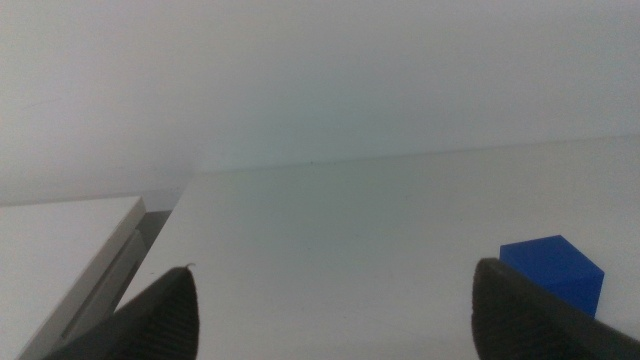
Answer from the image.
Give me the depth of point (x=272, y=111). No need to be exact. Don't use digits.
sixty-one centimetres

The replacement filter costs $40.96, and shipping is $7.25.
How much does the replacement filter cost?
$40.96

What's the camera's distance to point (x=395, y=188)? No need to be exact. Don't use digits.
fifty-six centimetres

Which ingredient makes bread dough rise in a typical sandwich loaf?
Yeast

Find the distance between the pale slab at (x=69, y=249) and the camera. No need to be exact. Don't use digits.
fifty centimetres

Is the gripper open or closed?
Open

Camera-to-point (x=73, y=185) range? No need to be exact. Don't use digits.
sixty-six centimetres

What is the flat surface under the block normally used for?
Putting things on

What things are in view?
A blue block, pale flat surfaces, a plain wall and two dark gripper fingers

